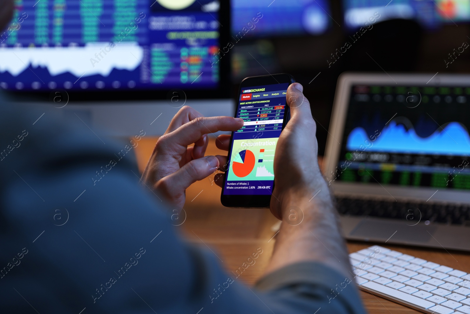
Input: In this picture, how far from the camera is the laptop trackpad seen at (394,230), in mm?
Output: 611
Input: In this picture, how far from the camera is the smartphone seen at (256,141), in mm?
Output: 591
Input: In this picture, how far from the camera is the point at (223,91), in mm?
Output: 756
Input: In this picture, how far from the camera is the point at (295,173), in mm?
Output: 465
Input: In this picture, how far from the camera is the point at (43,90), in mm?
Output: 750
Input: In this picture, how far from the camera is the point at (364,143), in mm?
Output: 762
